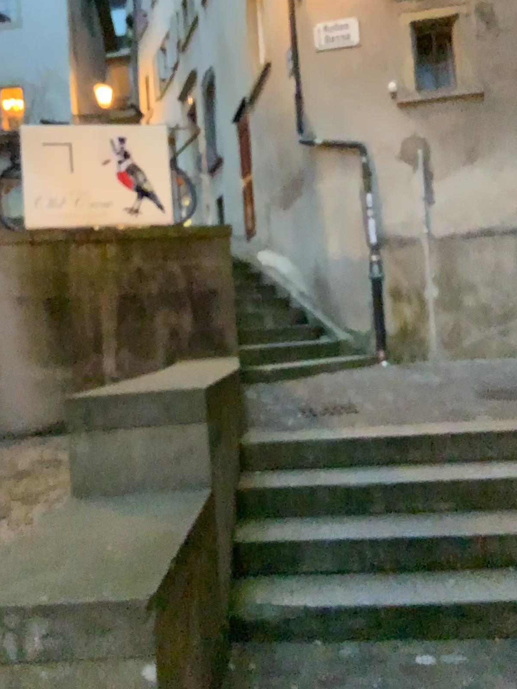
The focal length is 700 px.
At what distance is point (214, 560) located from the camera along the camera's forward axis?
2.65 m

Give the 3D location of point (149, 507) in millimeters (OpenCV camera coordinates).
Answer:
(-334, 500, 2173)

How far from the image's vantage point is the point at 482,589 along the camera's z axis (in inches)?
107

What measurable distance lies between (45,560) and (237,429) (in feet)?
6.00

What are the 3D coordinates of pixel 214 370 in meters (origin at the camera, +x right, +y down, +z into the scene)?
(-0.21, 0.12, 3.32)

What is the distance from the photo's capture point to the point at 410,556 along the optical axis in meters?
2.92

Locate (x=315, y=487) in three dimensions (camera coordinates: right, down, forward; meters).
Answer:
(0.27, 0.67, 3.30)

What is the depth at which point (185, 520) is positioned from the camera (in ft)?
6.51

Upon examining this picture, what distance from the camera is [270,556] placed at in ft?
9.79

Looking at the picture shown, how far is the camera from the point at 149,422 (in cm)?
242

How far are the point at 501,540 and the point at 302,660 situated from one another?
100cm

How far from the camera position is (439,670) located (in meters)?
2.38

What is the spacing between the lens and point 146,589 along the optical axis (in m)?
1.52

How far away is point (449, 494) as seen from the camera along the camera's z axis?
3196 mm

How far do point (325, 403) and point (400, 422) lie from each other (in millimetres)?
912

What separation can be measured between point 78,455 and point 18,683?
1039 mm
